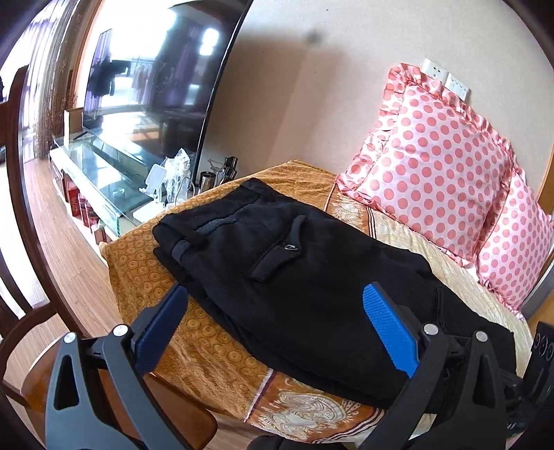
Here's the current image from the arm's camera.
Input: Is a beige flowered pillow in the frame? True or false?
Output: false
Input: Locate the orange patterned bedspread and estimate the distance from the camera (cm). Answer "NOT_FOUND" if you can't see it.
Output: column 215, row 352, 13.1 cm
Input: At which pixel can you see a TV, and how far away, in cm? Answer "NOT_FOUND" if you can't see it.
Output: column 155, row 69, 54.7 cm
